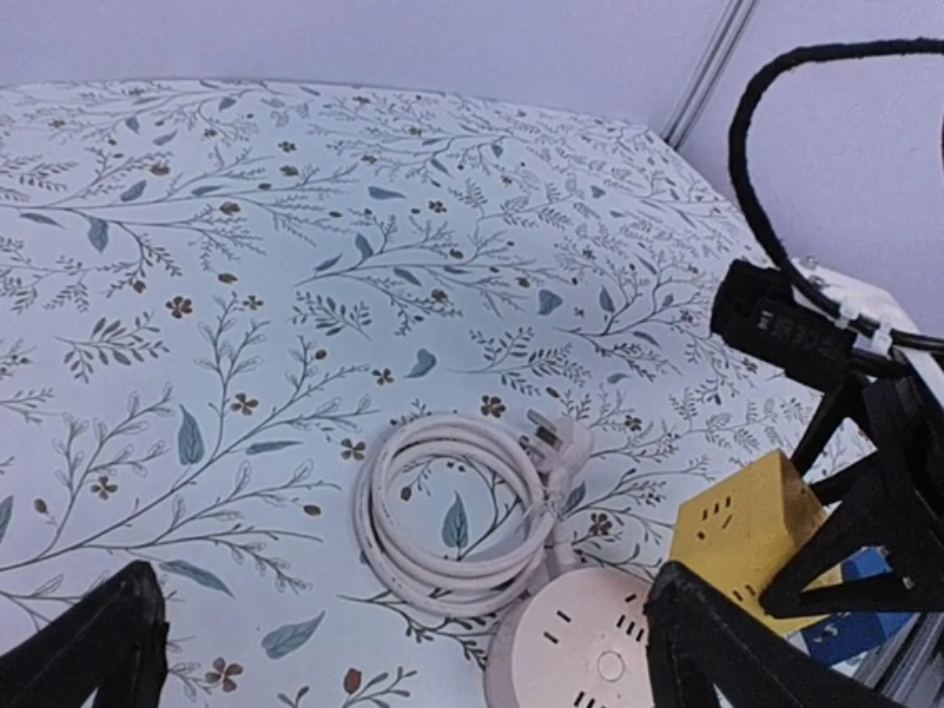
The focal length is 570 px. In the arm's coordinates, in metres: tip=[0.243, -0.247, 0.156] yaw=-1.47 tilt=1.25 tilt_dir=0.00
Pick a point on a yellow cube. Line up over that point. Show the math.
Yellow cube: at (746, 525)
Where the gripper would land: (300, 695)
Gap right in the image ≈ 0.153 m
Gap up in the image ≈ 0.045 m
Image right, in the arm's axes = (cos(yaw), sin(yaw)) = (cos(-1.47), sin(-1.47)) = (0.101, -0.995)
Image up, in the arm's axes = (-sin(yaw), cos(yaw)) = (0.995, 0.101)
Move = gap right × image right + gap up × image up = 0.153 × (0.101, -0.995) + 0.045 × (0.995, 0.101) = (0.060, -0.148) m
New position = tip + move = (0.243, -0.247) + (0.060, -0.148) = (0.303, -0.395) m
Distance to move = √(0.060² + (-0.148)²) = 0.160 m
Already lined up (within 0.02 m)? 0.160 ≥ 0.02, so no
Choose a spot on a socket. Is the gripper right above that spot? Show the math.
Socket: at (567, 658)
Where the gripper would land: (300, 695)
Gap right in the image ≈ 0.109 m
Gap up in the image ≈ 0.014 m
Image right, in the arm's axes = (cos(yaw), sin(yaw)) = (cos(-1.47), sin(-1.47)) = (0.101, -0.995)
Image up, in the arm's axes = (-sin(yaw), cos(yaw)) = (0.995, 0.101)
Move = gap right × image right + gap up × image up = 0.109 × (0.101, -0.995) + 0.014 × (0.995, 0.101) = (0.025, -0.107) m
New position = tip + move = (0.243, -0.247) + (0.025, -0.107) = (0.268, -0.354) m
Distance to move = √(0.025² + (-0.107)²) = 0.110 m
Lined up (within 0.02 m)? 0.110 ≥ 0.02, so no
